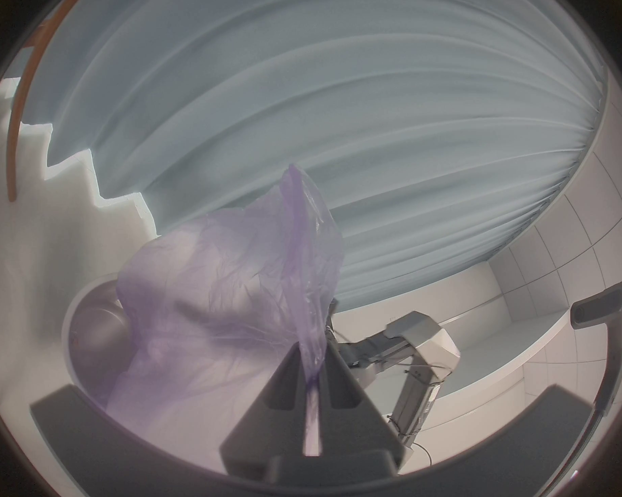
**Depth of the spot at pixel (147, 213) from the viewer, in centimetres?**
Depth: 39.0 cm.

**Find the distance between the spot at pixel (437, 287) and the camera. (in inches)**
77.7 in or so.

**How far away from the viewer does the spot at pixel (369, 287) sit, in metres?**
The spot at pixel (369, 287) sits about 1.504 m away.

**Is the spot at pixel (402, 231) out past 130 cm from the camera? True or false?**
false

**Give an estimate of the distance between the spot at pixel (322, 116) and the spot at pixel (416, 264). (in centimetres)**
Best guess: 125.7 cm.

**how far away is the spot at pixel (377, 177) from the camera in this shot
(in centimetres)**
That's 46.8 cm.

